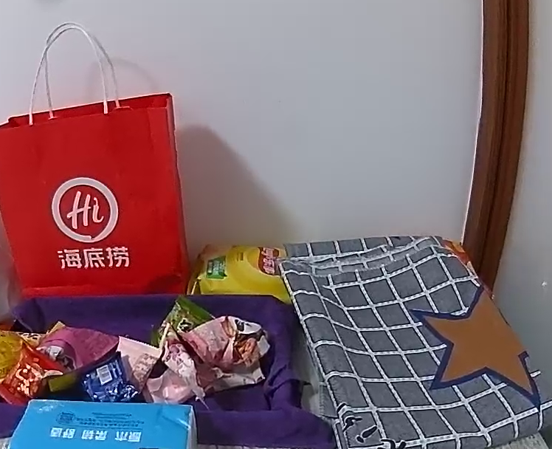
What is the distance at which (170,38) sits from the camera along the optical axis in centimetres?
57.4

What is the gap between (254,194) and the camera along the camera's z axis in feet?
2.20

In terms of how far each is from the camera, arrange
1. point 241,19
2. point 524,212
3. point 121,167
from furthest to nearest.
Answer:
1. point 524,212
2. point 241,19
3. point 121,167

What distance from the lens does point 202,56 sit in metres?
0.59

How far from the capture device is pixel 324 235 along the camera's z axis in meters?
0.71

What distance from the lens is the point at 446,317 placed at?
0.54 metres

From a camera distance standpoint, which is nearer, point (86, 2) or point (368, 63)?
point (86, 2)

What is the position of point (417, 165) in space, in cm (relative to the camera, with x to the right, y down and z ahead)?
(22.0, -10.0, 68.8)

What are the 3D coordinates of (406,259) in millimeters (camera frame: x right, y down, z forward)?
(179, 41, 604)

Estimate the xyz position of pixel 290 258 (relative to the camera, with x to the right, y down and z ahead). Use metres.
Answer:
(0.019, 0.045, 0.601)

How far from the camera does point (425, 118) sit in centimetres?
66.3

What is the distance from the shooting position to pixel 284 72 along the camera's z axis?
0.61 metres

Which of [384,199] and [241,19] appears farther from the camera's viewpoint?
[384,199]

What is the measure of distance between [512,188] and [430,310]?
265mm

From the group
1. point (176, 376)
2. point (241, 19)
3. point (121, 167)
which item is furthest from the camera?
point (241, 19)

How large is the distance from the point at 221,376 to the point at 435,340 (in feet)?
0.85

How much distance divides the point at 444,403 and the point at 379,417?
0.297 feet

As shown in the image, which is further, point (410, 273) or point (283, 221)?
point (283, 221)

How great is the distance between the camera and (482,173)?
0.68m

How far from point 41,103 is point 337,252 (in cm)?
46.3

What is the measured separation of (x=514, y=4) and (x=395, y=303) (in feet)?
1.60

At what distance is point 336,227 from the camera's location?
706 mm

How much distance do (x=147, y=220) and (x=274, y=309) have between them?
7.29 inches
